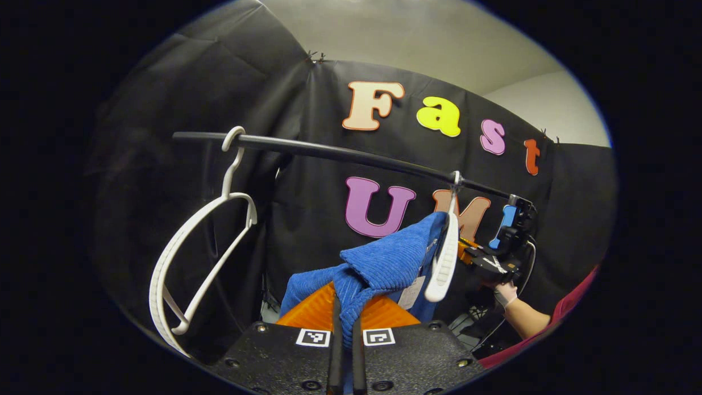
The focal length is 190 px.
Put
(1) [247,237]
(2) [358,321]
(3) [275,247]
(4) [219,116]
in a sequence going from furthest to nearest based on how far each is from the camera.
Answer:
(3) [275,247] > (1) [247,237] > (4) [219,116] > (2) [358,321]

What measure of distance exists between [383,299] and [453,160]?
80.9cm

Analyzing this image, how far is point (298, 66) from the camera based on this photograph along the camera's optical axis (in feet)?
1.987

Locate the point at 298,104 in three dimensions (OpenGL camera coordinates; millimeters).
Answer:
(-236, 484, -707)

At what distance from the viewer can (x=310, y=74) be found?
0.709 m

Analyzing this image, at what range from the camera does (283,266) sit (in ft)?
2.732

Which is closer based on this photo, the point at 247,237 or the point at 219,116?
the point at 219,116

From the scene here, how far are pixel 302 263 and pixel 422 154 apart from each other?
80.7cm

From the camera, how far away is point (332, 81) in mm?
711

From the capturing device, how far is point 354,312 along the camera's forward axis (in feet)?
0.276

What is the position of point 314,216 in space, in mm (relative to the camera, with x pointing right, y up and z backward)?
(-165, -95, -793)

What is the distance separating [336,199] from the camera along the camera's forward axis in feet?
2.555

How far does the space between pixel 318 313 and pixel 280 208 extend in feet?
2.520

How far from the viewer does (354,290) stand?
10.6 cm

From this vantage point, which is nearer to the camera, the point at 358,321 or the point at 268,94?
the point at 358,321

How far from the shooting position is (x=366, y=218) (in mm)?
790

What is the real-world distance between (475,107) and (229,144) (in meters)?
1.067

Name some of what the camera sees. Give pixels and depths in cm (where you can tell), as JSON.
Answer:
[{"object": "blue ribbed garment", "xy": [381, 263]}, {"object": "dark rail", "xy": [347, 154], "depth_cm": 20.9}, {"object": "empty hanger", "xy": [196, 263]}]
